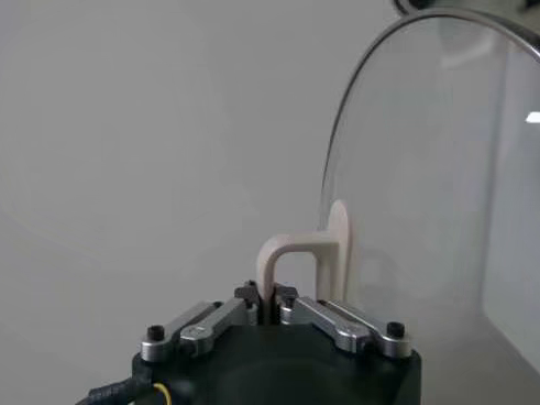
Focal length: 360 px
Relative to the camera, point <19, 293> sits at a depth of 71 centimetres.
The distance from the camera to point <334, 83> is 58 centimetres.
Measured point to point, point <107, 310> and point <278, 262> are 37 centimetres apart.
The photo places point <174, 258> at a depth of 68 centimetres.
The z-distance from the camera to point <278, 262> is 67 centimetres.
